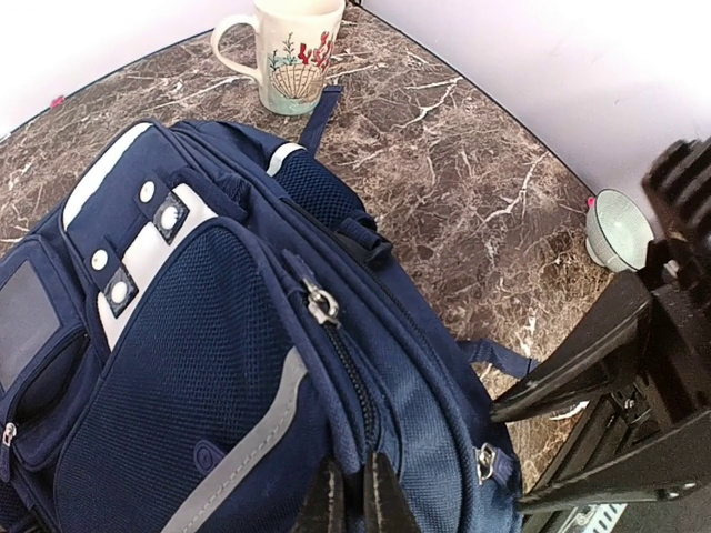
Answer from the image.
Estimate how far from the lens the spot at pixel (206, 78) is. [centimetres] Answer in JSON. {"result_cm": 43}
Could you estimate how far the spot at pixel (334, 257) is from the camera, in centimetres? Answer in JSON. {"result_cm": 14}
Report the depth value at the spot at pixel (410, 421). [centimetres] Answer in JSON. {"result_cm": 10}
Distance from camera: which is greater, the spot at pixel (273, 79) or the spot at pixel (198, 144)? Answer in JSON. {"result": "spot at pixel (273, 79)"}
